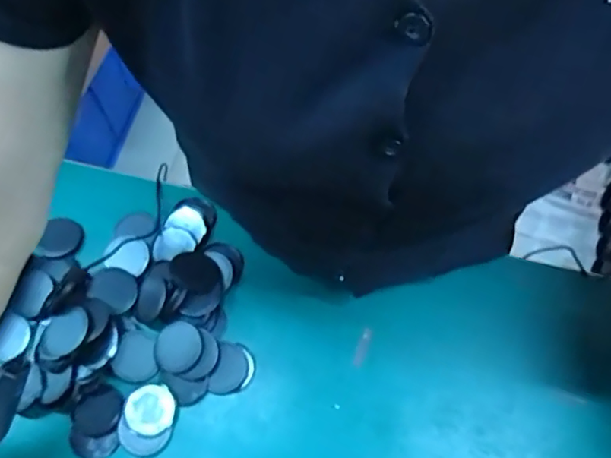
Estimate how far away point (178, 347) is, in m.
0.547
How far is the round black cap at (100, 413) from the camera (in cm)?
53.3
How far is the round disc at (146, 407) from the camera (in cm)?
53.2
